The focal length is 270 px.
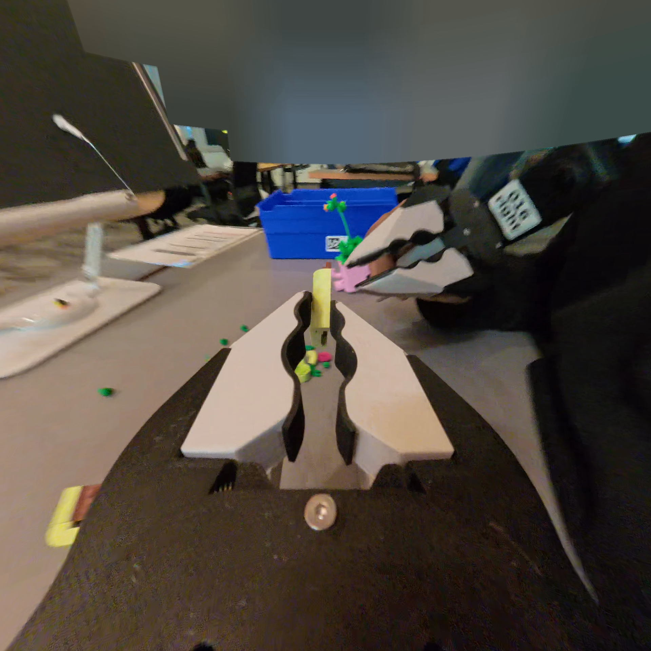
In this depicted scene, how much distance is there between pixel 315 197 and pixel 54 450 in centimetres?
63.9

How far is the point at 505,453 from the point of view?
6.4 cm

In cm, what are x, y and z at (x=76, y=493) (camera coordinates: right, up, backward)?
(-12.9, -8.7, -14.1)

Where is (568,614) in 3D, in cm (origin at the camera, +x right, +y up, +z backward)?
(3.6, -4.3, -4.0)

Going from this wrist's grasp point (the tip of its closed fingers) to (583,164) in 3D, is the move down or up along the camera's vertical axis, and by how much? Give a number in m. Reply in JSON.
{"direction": "up", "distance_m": 0.086}

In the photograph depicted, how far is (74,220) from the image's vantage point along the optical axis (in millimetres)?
298

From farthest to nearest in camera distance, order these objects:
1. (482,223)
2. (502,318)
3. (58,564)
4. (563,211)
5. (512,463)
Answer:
(502,318)
(482,223)
(563,211)
(58,564)
(512,463)

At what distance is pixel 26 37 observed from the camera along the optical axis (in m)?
0.286

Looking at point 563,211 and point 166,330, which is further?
point 166,330

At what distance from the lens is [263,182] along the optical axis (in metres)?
4.021

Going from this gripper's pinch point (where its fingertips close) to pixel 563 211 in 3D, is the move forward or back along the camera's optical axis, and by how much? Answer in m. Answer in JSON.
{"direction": "forward", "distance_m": 0.037}

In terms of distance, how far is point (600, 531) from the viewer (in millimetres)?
144

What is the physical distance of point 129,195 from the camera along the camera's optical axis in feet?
1.116

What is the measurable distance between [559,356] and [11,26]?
1.998 feet

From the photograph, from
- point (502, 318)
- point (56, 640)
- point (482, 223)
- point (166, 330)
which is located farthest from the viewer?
point (166, 330)

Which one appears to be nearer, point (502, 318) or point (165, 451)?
point (165, 451)

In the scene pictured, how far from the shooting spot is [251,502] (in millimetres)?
51

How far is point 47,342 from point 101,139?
0.252 m

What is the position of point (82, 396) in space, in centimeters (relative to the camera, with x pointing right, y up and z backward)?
(-22.6, -6.6, -25.4)

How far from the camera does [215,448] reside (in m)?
0.065

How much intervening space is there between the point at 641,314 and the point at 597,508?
11.6 cm

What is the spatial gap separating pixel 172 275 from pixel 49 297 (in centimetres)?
16.8

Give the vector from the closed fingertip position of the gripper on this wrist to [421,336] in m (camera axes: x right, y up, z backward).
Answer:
(0.114, -0.028, -0.171)

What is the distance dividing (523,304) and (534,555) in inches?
12.63

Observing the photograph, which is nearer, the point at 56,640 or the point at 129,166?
the point at 56,640

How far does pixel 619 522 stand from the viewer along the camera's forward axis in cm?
13.9

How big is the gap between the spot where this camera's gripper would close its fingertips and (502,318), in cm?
26.0
